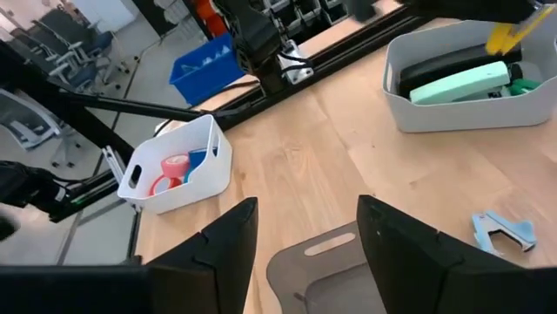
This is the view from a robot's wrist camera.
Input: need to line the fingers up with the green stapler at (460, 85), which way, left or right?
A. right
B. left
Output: A
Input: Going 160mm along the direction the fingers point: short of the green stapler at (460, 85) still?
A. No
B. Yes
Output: B
